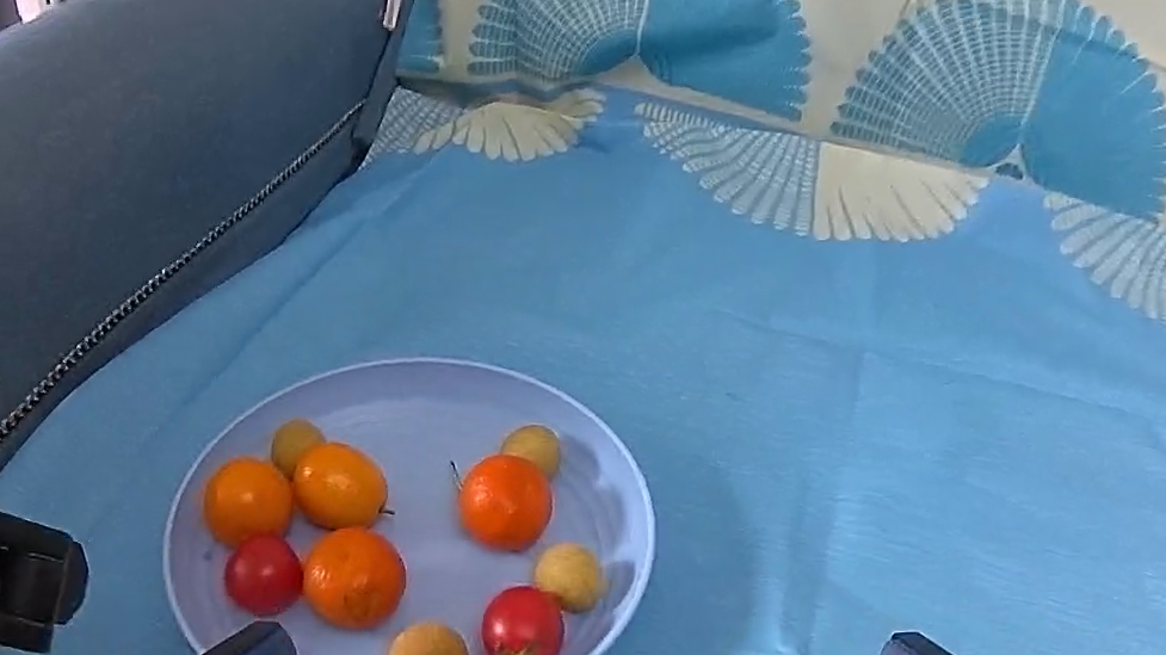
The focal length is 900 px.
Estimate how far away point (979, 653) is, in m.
0.33
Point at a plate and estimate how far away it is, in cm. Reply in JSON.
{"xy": [421, 419], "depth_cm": 40.8}
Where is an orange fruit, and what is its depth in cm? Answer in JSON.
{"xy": [356, 575], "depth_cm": 31.6}
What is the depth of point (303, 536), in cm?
35.3
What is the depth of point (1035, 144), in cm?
58.9
